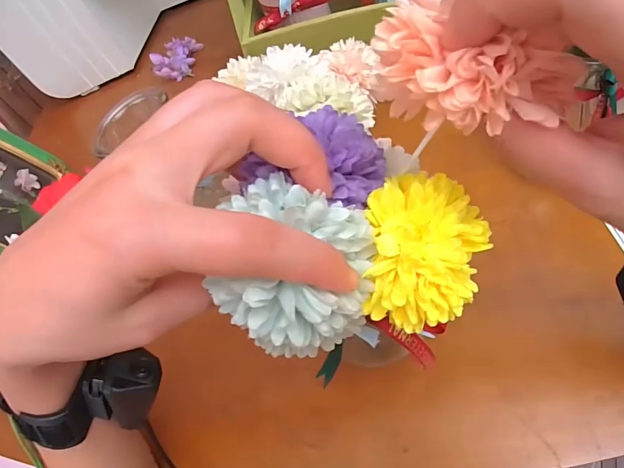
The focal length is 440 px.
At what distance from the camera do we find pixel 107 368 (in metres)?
0.196

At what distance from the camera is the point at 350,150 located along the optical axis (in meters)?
0.174

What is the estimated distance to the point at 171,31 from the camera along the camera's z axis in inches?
28.40

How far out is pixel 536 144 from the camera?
0.383 ft

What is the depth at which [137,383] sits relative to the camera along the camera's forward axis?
19.7 centimetres

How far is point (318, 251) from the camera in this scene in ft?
0.480

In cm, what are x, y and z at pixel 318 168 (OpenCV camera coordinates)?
(0.2, -2.4, 15.9)

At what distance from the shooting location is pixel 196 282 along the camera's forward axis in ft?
0.526

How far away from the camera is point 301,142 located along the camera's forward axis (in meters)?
0.153

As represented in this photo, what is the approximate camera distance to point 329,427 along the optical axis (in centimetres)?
30.2
